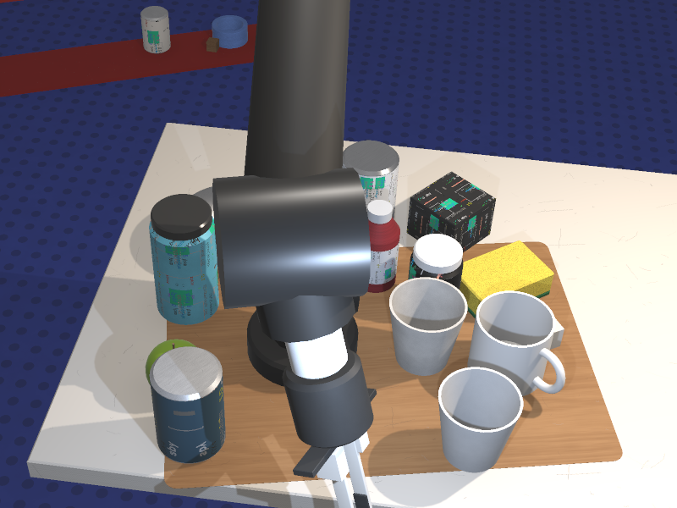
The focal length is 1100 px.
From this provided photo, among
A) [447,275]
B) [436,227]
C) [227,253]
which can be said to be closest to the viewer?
[227,253]

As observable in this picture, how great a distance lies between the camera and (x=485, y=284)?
1.337m

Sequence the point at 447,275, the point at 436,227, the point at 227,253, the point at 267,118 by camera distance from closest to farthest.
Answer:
the point at 227,253 < the point at 267,118 < the point at 447,275 < the point at 436,227

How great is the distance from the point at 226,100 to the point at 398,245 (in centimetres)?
163.9

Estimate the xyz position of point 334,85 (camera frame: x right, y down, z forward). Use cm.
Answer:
(-0.3, -13.2, 86.0)

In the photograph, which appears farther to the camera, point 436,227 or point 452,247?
point 436,227

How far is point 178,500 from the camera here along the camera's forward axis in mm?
1957

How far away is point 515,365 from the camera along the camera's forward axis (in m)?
1.216

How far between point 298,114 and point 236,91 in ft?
6.974

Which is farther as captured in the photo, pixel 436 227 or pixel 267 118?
pixel 436 227

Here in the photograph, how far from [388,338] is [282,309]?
1.667ft

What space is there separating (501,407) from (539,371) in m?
0.087

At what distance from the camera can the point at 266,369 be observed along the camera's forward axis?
1.244 meters

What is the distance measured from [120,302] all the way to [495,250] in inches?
18.53

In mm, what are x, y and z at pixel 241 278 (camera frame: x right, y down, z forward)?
(-70, 18, 789)

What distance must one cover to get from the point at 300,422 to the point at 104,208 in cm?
175.8

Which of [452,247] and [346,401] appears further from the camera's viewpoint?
[452,247]

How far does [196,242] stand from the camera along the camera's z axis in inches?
48.53

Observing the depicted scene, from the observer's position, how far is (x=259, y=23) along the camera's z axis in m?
0.891

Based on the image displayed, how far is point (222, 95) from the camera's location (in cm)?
290.6

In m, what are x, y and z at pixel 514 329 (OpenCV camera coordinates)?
(0.209, 0.090, 1.299)

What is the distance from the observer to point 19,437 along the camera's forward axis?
204.8 centimetres

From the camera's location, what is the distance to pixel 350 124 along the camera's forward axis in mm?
2831
